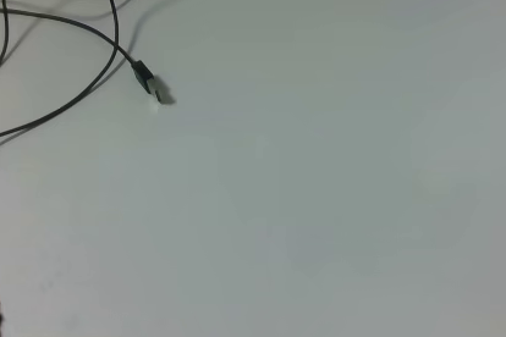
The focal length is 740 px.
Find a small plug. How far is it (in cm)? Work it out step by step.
Position in the image: (142, 72)
Edge pixels: (135, 62), (162, 102)
Span in the image = √((162 - 135)² + (102 - 62)²) = 48 px
Actual span ≈ 3.1 cm
Depth = focal length · actual span / span in the image = 740 · 3.1 / 48 = 47.8 cm
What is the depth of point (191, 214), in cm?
43.2
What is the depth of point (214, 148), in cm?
46.1
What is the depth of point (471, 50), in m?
0.496
